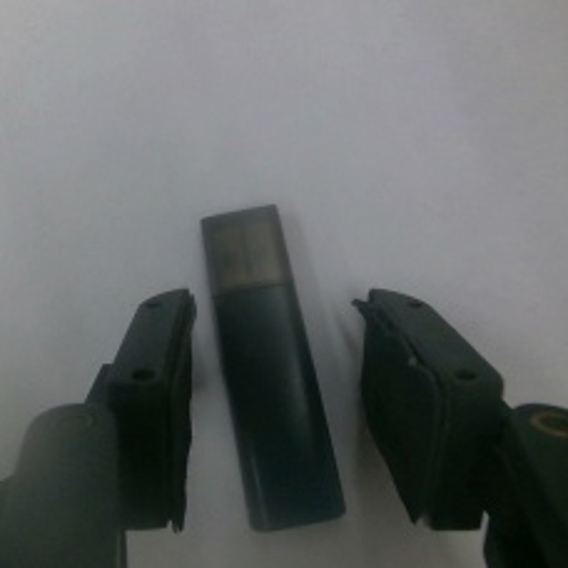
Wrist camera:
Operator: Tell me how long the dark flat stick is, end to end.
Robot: 6.1 cm
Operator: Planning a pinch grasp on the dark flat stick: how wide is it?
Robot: 1.7 cm
